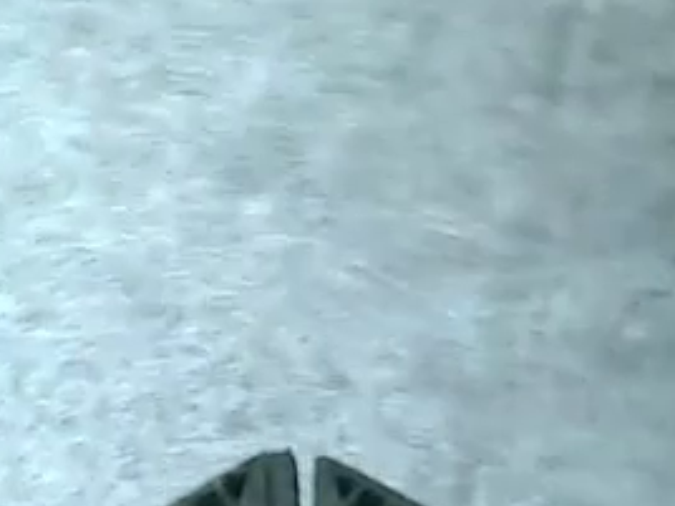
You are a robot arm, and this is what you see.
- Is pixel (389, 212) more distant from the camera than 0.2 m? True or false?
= True.
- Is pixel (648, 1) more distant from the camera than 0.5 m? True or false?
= False.
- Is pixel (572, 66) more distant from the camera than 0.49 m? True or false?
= False.
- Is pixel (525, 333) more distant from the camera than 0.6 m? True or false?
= False.
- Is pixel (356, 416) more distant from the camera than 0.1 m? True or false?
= True.
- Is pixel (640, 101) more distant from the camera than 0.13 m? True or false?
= True.
